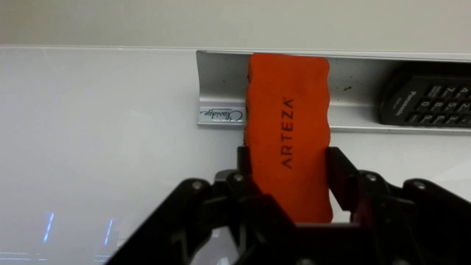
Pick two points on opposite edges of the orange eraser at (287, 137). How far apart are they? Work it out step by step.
True size ≈ 5.2 cm
Edge pixels: (244, 139), (329, 137)
Apparent size = √((329 - 244)² + (139 - 137)²) = 85 px
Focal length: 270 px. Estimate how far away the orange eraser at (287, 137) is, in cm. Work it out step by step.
Distance from the camera = focal length × true size / apparent size = 270 × 5.2 / 85 = 16.5 cm
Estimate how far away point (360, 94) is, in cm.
23.3
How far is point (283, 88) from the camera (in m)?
0.172
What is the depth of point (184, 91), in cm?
25.0
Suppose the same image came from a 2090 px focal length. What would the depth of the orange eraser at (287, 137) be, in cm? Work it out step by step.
Distance from the camera = focal length × true size / apparent size = 2090 × 5.2 / 85 = 127.9 cm
